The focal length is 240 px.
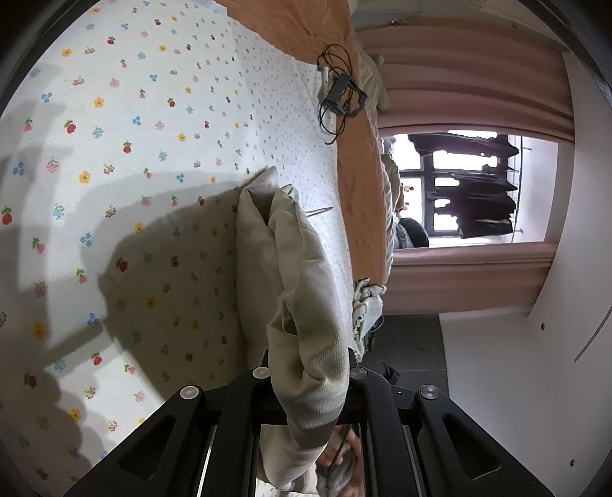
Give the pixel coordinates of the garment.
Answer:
(301,290)

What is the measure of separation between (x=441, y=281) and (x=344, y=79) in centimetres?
175.6

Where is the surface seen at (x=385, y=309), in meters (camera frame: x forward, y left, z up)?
(2.100, -0.730, -0.452)

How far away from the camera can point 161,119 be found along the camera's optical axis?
0.127m

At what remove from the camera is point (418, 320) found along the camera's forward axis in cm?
210.8

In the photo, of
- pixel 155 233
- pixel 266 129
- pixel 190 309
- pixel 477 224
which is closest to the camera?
pixel 155 233

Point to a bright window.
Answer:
[448, 181]

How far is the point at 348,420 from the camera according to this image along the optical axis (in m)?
0.067

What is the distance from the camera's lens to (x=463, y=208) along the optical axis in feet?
5.859

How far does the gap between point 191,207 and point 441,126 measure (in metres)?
1.591

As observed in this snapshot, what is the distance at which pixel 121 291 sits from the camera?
108 mm

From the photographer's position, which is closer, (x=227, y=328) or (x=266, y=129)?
(x=227, y=328)

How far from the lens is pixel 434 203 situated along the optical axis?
6.793ft

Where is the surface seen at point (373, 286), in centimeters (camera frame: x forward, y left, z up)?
(110.8, -31.6, -11.7)

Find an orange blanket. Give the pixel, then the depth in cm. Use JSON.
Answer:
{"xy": [355, 183], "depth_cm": 81.7}

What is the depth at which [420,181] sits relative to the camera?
2.217 meters

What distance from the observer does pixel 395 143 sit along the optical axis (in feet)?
5.548

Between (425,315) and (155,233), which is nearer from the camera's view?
(155,233)

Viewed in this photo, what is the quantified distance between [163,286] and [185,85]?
175 millimetres

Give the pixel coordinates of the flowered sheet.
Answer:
[114, 152]

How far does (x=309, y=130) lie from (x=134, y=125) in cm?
48.4
